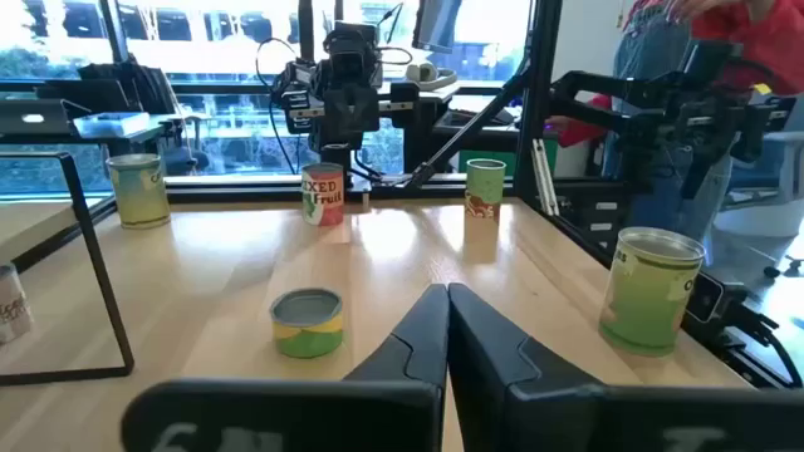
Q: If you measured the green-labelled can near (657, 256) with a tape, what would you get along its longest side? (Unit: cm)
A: 11.6 cm
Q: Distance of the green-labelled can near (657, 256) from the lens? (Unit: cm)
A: 33.4 cm
